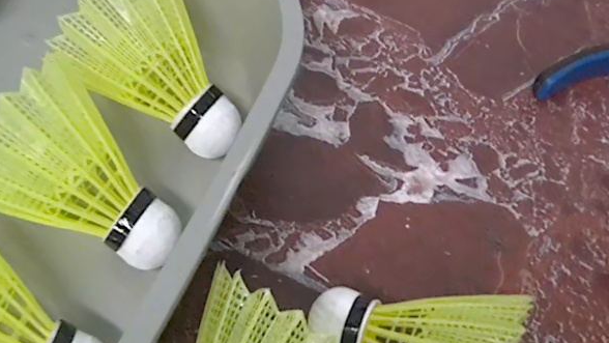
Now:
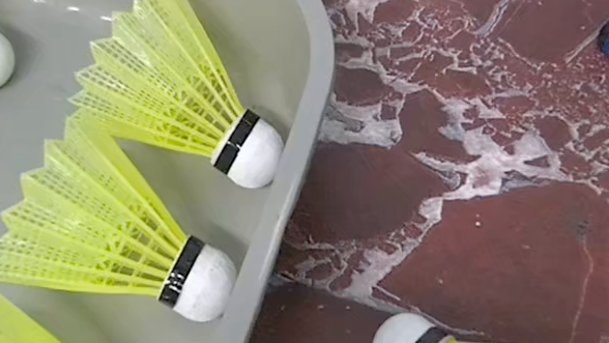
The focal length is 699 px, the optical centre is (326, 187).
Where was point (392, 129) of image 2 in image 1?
[341, 129]
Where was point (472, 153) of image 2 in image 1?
[411, 164]
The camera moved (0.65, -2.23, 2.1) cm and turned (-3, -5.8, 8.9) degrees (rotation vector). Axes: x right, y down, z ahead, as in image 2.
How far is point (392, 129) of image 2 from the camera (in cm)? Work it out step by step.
Same point in image 1: (341, 129)
Lens distortion: small
With the camera's turn undone = (341, 129) rotated by (3, 5.8, -8.9) degrees = (400, 84)
Shift in y = 84 - 129 = -45 px
Pixels from centre = 84 - 187 = -103 px
Depth = (focal length · move down - pixels from centre · move ahead) / shift = (699 · (-2.23) - (-103) · 2.1) / (-45) = (-1558.77 - (-216.3)) / (-45) = -1342.47 / (-45) = 29.8 cm
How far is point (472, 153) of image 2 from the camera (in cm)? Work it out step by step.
Same point in image 1: (411, 164)
Lens distortion: small
With the camera's turn undone = (411, 164) rotated by (3, 5.8, -8.9) degrees = (477, 108)
Shift in y = 108 - 153 = -45 px
Pixels from centre = 108 - 187 = -79 px
Depth = (focal length · move down - pixels from centre · move ahead) / shift = (699 · (-2.23) - (-79) · 2.1) / (-45) = (-1558.77 - (-165.9)) / (-45) = -1392.87 / (-45) = 31.0 cm
